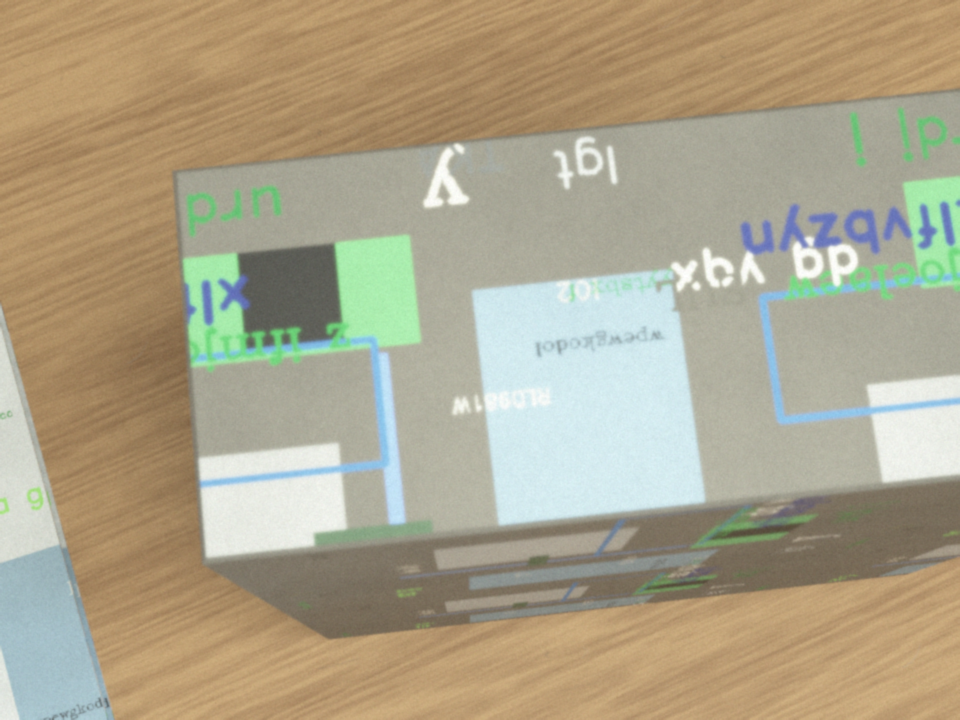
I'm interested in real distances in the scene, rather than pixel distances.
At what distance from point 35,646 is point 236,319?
224 mm

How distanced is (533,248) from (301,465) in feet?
0.151

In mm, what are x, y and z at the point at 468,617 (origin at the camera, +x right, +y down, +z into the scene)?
(-3, 64, 417)

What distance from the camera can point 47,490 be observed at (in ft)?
1.477

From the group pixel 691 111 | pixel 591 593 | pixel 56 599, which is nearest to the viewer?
pixel 591 593

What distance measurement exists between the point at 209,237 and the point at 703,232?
7.2cm

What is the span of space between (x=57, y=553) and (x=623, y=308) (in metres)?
0.245

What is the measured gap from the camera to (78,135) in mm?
473

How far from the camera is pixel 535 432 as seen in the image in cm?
23.7

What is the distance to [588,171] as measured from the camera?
24.6cm

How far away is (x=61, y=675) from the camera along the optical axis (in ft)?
1.417

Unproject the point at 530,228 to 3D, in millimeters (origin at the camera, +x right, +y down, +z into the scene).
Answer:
(7, -19, 244)

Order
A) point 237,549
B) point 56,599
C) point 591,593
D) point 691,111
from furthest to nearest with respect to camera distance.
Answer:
point 691,111
point 56,599
point 591,593
point 237,549

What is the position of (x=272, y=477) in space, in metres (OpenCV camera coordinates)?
(-0.029, 0.017, 0.236)

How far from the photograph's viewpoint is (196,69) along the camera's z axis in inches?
18.80

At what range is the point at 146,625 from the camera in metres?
0.444

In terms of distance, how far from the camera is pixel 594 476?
9.29 inches

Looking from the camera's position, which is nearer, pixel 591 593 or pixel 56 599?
pixel 591 593

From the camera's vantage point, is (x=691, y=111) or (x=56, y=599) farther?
(x=691, y=111)

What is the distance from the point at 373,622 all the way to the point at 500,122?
0.510ft

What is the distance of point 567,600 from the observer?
15.58 inches

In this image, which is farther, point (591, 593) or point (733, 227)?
point (591, 593)

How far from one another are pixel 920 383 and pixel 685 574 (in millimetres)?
126
